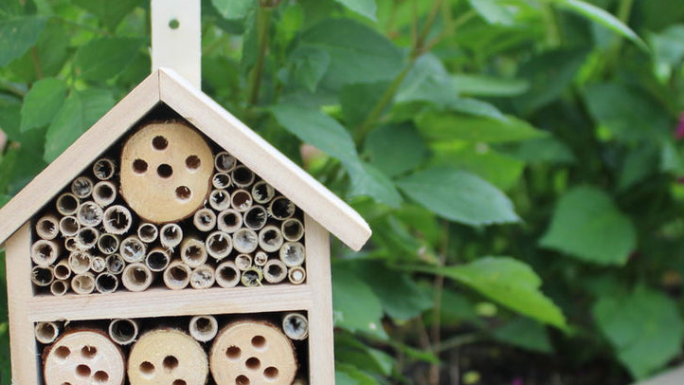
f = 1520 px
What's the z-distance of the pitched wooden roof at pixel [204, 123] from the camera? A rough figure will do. ~70 cm
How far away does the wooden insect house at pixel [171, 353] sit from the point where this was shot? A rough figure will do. ~73 cm
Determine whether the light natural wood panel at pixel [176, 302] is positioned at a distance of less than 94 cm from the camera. Yes
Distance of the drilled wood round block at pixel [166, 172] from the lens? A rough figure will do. ~72 cm
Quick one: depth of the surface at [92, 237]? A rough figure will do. ~73 cm
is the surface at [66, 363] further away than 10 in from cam Yes
